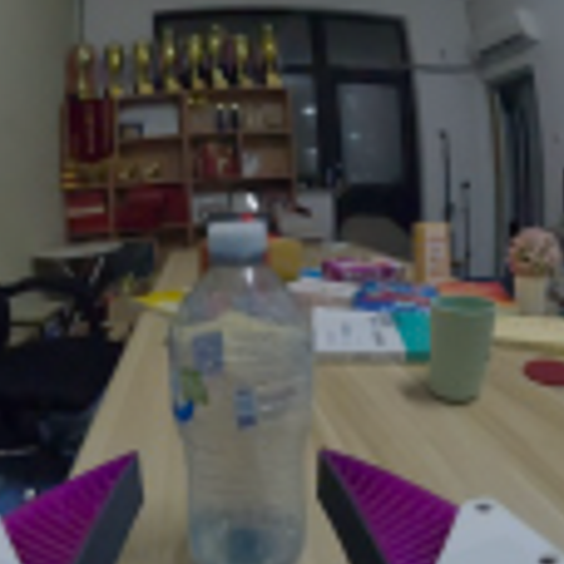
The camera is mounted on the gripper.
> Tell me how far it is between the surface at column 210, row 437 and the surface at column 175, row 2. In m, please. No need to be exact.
4.05
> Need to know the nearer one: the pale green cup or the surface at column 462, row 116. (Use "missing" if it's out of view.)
pale green cup
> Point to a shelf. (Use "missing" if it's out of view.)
column 175, row 126
